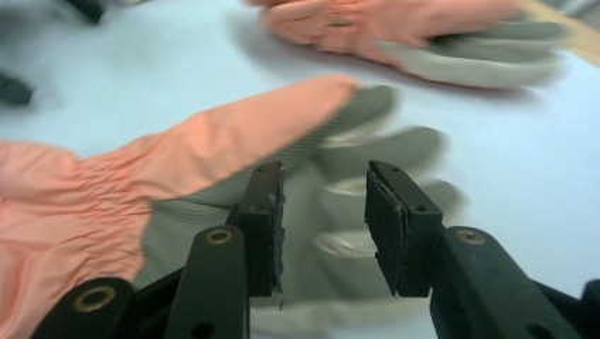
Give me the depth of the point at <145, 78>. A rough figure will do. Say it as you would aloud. twenty-two centimetres
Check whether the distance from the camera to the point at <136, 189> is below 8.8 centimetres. nope
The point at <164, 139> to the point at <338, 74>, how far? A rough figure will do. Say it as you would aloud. thirteen centimetres
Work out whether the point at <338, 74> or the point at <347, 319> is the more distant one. the point at <338, 74>
